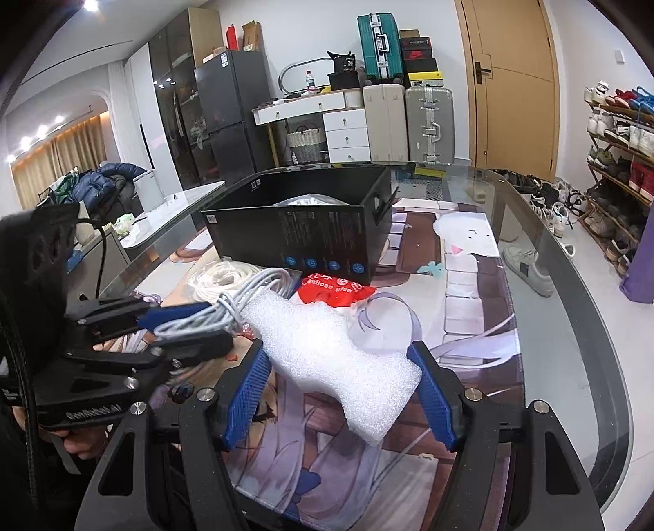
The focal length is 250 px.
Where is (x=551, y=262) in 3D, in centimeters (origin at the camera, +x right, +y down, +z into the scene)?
(24.6, -2.4, 21.3)

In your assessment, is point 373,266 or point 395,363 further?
point 373,266

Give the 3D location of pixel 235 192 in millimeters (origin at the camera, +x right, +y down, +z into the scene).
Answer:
(-125, -109, 271)

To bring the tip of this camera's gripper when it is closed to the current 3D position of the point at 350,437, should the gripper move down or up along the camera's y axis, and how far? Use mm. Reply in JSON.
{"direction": "down", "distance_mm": 50}

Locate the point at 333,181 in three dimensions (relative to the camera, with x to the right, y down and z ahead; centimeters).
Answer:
(-0.7, -12.1, 28.3)

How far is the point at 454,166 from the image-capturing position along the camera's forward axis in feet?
1.760

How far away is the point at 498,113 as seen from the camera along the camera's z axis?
1.488 metres

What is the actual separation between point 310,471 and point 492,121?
251.7 centimetres

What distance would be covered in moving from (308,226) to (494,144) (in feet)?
7.876

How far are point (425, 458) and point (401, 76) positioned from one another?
2.066 metres

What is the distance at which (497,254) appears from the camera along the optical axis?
0.230 m

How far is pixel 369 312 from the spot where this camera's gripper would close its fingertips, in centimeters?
7.0

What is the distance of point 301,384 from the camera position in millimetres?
102

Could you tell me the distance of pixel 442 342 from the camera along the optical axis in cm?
16.3

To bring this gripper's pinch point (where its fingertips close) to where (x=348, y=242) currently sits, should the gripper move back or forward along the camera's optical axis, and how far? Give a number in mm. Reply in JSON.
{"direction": "forward", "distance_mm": 66}

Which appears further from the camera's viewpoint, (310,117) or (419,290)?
(310,117)

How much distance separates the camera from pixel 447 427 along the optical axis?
0.064m

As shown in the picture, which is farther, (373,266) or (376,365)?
(373,266)

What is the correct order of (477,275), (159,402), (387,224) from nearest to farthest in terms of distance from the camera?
1. (159,402)
2. (477,275)
3. (387,224)

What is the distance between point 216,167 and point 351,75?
1683mm

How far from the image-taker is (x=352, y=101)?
1.541 metres

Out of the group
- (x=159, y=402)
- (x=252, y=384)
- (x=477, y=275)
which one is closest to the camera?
(x=252, y=384)

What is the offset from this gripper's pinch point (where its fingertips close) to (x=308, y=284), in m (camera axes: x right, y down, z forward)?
(-0.025, -0.036, 0.064)

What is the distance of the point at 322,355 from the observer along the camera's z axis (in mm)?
106

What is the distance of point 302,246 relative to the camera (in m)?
0.214

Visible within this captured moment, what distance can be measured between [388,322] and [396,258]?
84 mm

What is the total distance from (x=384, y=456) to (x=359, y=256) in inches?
5.74
